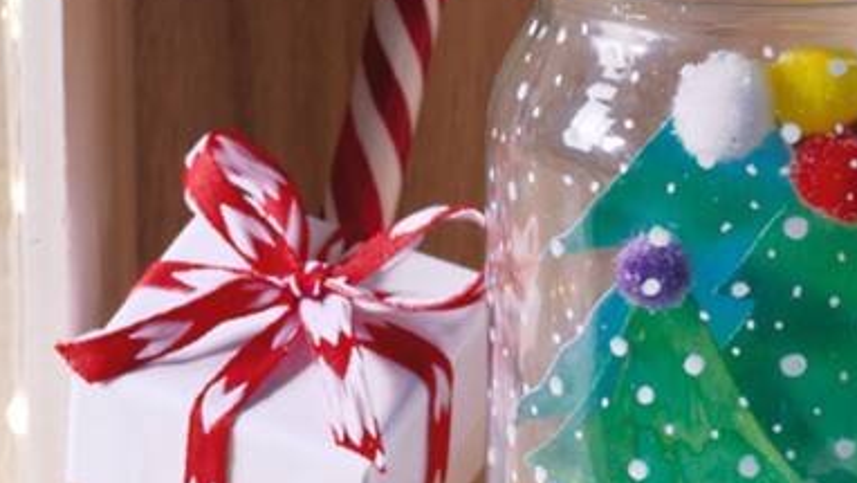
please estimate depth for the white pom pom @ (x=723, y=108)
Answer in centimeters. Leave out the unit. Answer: 64.1
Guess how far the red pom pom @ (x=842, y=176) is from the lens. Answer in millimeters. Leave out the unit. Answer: 643
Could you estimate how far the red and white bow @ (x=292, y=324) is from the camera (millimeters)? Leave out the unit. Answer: 697
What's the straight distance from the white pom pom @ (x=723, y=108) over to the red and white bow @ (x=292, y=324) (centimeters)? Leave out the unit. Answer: 9.4
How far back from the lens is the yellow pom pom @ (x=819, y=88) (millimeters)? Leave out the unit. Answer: 641
